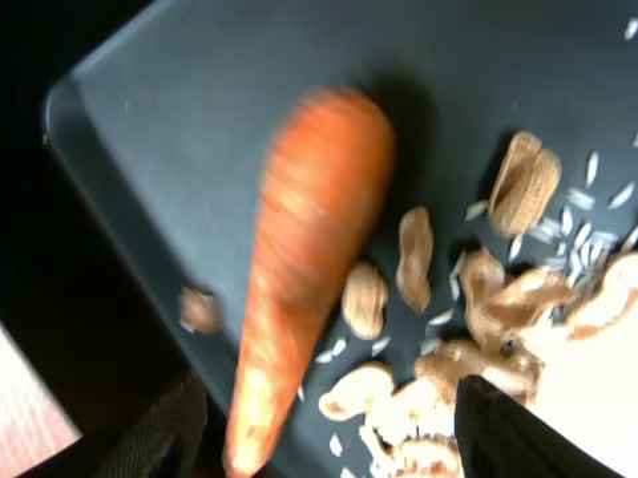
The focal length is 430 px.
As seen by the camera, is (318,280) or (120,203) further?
(120,203)

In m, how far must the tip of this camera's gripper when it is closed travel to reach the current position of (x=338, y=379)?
0.046

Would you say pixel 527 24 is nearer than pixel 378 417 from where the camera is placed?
Yes

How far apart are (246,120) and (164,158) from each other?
31 mm

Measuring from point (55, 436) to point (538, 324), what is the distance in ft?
0.631

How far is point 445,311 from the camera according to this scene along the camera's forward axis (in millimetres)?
125

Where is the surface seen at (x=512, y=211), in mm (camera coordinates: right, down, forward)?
(51, -7, 112)

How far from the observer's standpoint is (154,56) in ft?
0.424

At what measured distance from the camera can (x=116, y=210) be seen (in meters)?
0.145

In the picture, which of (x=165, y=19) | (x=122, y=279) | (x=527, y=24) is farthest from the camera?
(x=122, y=279)

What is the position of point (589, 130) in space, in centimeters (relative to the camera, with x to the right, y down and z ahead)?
(6.8, -2.7, 10.6)

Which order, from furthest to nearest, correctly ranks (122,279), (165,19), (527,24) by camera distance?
(122,279) → (165,19) → (527,24)

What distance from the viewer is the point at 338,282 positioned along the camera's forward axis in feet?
0.405

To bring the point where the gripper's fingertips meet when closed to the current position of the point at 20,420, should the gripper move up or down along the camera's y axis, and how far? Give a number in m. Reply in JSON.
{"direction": "down", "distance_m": 0.043}

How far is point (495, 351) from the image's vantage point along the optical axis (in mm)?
121

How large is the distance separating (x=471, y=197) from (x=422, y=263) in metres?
0.023

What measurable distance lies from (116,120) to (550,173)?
12.8cm

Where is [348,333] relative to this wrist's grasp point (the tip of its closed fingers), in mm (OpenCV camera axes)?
(8, -4, 39)

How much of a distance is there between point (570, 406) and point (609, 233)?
5.1cm

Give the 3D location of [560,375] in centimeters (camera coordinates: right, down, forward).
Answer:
(6.8, 3.8, 11.9)

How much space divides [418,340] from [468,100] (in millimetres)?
70

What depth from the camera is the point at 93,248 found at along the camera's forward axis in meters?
0.145

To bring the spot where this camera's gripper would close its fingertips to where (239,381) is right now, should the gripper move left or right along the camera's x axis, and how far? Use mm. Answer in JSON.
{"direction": "left", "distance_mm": 26}

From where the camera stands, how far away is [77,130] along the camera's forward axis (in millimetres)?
142

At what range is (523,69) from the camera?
10.6 centimetres

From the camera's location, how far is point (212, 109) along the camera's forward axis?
0.423ft
